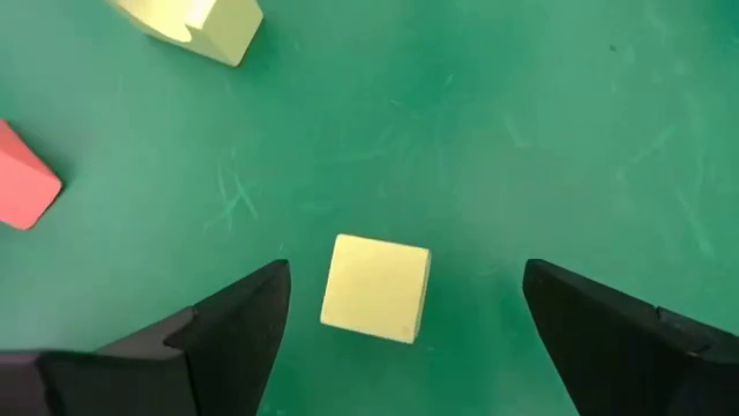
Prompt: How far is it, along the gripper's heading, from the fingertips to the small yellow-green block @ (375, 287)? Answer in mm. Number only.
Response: 13

